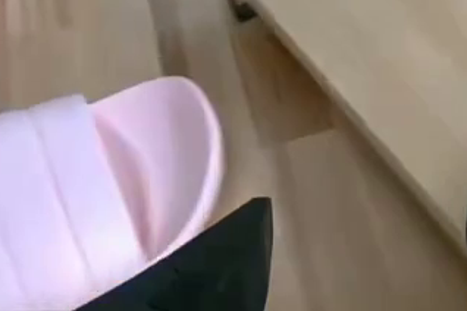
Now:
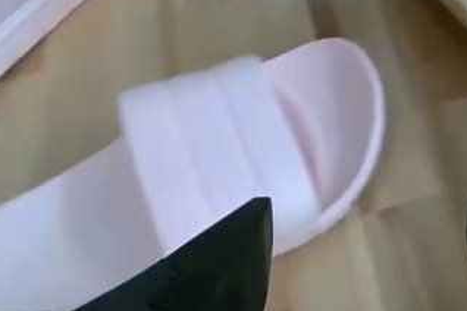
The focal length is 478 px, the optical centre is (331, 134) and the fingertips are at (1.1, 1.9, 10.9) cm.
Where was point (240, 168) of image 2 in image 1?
[51, 221]
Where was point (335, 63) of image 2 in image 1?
[173, 103]
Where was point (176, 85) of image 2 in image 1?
out of view
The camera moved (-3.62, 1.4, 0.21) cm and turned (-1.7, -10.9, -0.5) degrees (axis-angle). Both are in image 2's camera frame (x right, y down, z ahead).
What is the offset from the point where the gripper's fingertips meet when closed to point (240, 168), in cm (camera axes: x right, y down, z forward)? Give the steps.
Same point in image 1: (51, 221)
Lens distortion: small
With the camera's turn undone = (51, 221) rotated by (1.7, 10.9, 0.5) degrees = (162, 198)
Shift in x = 162 − 240 = -78 px
Pixels from centre = 162 − 331 = -169 px
Depth = (focal length × move right − pixels from centre × move ahead) / shift = (478 × (-3.62) − (-169) × 0.21) / (-78) = (-1730.36 − (-35.49)) / (-78) = -1694.87 / (-78) = 21.7 cm
Right of the camera = (x − centre x) × depth / focal length = (240 − 331) × 21.7 / 478 = -4.1 cm
Down from the camera = (y − centre y) × depth / focal length = (168 − 134) × 21.7 / 478 = 1.5 cm
Offset = (right, down, depth) − fingertips = (-4.1, 1.5, 21.7) − (1.1, 1.9, 10.9) = (-5.2, -0.4, 10.8) cm
Would the fingertips close on that exact spot? no
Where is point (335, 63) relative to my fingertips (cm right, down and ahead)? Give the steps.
Same point in image 1: (173, 103)
Lens distortion: small
With the camera's turn undone = (173, 103) rotated by (1.7, 10.9, 0.5) degrees = (269, 89)
Shift in x = 269 − 335 = -66 px
Pixels from centre = 269 − 331 = -62 px
Depth = (focal length × move right − pixels from centre × move ahead) / shift = (478 × (-3.62) − (-62) × 0.21) / (-66) = (-1730.36 − (-13.02)) / (-66) = -1717.34 / (-66) = 26.0 cm
Right of the camera = (x − centre x) × depth / focal length = (335 − 331) × 26.0 / 478 = 0.2 cm
Down from the camera = (y − centre y) × depth / focal length = (63 − 134) × 26.0 / 478 = -3.9 cm
Offset = (right, down, depth) − fingertips = (0.2, -3.9, 26.0) − (1.1, 1.9, 10.9) = (-0.9, -5.8, 15.1) cm
Would the fingertips close on that exact spot? no
